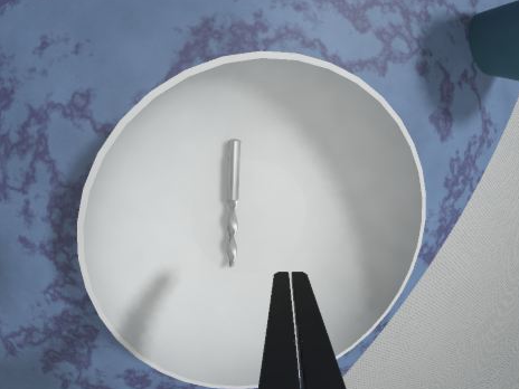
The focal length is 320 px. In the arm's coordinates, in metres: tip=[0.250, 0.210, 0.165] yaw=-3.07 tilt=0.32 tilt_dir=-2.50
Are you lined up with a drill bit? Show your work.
Drill bit: at (233, 197)
Where the gripper would land: (243, 210)
Gap right in the image ≈ -0.008 m
Gap up in the image ≈ 0.011 m
Image right, in the arm's axes = (cos(yaw), sin(yaw)) = (cos(-3.07), sin(-3.07)) = (-0.997, -0.072)
Image up, in the arm's axes = (-sin(yaw), cos(yaw)) = (0.072, -0.997)
Move = gap right · image right + gap up · image up = -0.008 · (-0.997, -0.072) + 0.011 · (0.072, -0.997) = (0.009, -0.010) m
New position = tip + move = (0.250, 0.210) + (0.009, -0.010) = (0.259, 0.200) m
Distance to move = √(0.009² + (-0.010)²) = 0.013 m
Lined up (within 0.02 m)? 0.013 < 0.02, so yes
